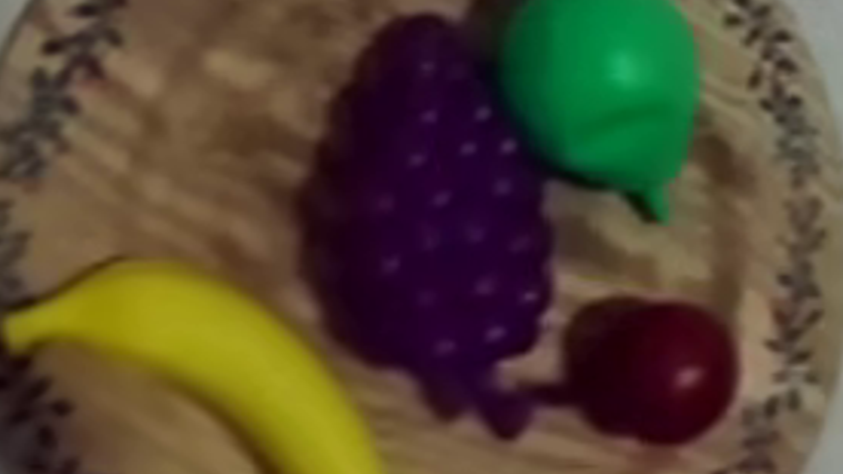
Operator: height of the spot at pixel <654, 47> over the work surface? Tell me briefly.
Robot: It's 6.4 cm up.
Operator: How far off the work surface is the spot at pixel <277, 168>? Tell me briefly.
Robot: Its height is 0.0 cm.
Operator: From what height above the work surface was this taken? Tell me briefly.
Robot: The camera is at 39.6 cm.
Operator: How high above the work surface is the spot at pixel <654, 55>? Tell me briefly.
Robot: It's 6.4 cm up.
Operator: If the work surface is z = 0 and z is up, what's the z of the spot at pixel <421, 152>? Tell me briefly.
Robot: It's 4.6 cm up.
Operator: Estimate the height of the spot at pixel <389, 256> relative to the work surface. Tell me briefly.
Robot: Its height is 4.8 cm.
